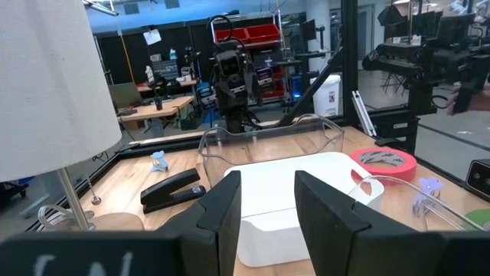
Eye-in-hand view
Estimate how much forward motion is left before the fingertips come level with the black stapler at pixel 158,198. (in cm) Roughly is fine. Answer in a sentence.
The along-axis distance from the fingertips to the black stapler at pixel 158,198 works out to 31 cm.
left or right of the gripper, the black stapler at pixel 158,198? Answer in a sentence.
Relative to the end effector, the black stapler at pixel 158,198 falls on the left.
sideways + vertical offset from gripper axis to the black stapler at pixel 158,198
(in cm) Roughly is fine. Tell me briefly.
Go 18 cm left and 21 cm down.
